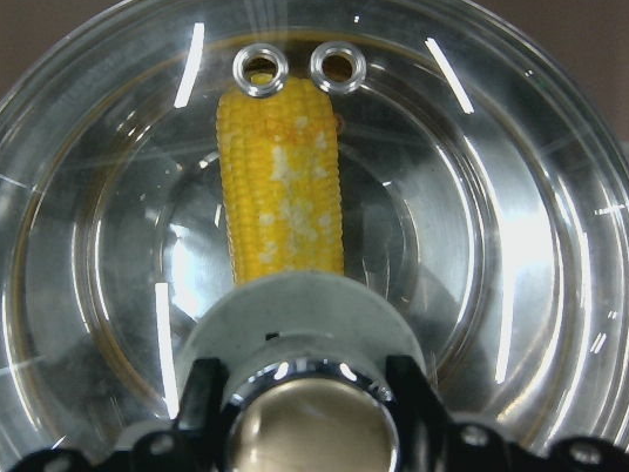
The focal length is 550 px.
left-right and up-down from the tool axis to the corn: 6 mm left, then 71 mm up
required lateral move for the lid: right
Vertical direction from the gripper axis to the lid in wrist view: up
